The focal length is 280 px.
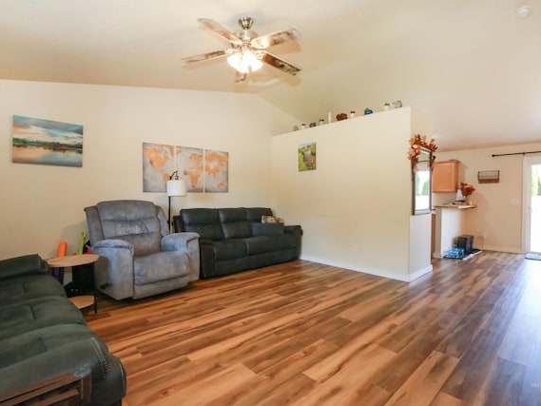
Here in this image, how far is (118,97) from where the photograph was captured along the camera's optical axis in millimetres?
3941

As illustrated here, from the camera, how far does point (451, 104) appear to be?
440cm

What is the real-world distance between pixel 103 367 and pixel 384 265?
3.73m

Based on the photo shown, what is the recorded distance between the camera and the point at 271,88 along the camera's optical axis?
5012mm

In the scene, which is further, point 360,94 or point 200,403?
point 360,94

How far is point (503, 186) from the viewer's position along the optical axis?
20.0 feet

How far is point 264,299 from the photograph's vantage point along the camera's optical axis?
3048 millimetres

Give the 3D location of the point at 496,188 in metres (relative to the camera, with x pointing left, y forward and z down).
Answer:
(-5.02, 6.19, -0.32)

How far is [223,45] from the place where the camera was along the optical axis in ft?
10.2

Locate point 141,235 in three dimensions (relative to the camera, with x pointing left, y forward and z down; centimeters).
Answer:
(166, 362, 41)

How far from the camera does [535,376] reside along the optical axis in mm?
1747

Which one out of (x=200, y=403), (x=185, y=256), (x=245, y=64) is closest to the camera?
(x=200, y=403)

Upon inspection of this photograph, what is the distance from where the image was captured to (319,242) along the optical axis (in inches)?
189

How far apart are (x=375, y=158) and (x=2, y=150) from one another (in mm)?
4583

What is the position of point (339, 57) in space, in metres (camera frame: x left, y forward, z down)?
(-0.91, 3.66, -1.90)

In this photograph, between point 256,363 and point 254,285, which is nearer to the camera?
point 256,363

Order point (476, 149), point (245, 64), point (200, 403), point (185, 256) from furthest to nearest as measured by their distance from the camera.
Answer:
1. point (476, 149)
2. point (185, 256)
3. point (245, 64)
4. point (200, 403)

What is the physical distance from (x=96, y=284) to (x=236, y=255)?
175 cm

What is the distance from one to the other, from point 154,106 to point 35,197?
1958 mm

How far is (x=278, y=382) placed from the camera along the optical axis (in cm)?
170

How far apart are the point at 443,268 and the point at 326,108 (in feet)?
11.0

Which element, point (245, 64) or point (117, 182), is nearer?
point (245, 64)

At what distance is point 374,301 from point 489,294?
4.82 ft
